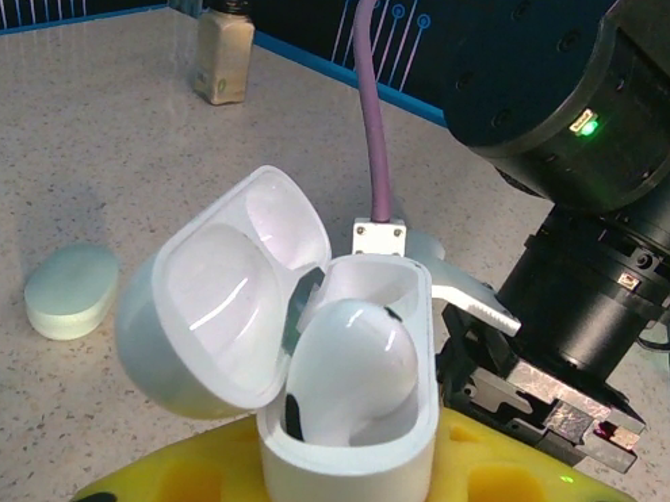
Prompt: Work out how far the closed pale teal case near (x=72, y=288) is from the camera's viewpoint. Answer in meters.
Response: 0.284 meters

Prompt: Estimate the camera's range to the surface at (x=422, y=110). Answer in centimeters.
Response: 70.8 centimeters

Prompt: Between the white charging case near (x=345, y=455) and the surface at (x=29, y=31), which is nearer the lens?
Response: the white charging case near (x=345, y=455)

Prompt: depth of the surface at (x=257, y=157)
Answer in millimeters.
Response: 486 millimeters

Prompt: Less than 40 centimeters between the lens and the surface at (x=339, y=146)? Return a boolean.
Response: false

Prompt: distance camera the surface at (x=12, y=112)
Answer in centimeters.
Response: 44.8 centimeters

